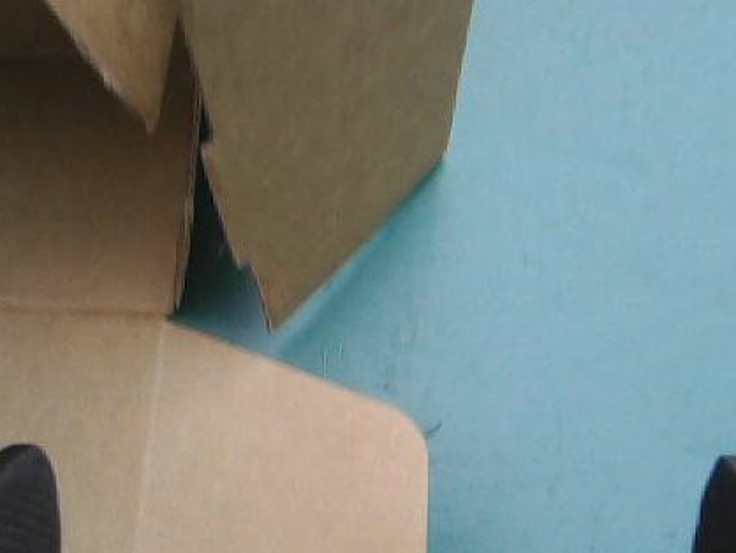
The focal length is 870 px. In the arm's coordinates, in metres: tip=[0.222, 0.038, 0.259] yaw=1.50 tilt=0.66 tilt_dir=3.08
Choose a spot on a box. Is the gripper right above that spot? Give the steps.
Box: at (2, 217)
Spot straight below the gripper: (371, 534)
Offset right in the picture: about -0.138 m
Offset up in the picture: about 0.110 m
Picture right, in the arm's axes = (cos(yaw), sin(yaw)) = (cos(1.50), sin(1.50)) = (0.071, 0.997)
Picture up, in the arm's axes = (-sin(yaw), cos(yaw)) = (-0.997, 0.071)
Move = offset right * picture right + offset up * picture up = -0.138 * (0.071, 0.997) + 0.110 * (-0.997, 0.071) = (-0.119, -0.130) m
Goal = tip + move = (0.222, 0.038) + (-0.119, -0.130) = (0.103, -0.092) m
Distance to move = sqrt((-0.119)^2 + (-0.130)^2) = 0.176 m
Lined up (within 0.02 m)? 0.176 >= 0.02, so no
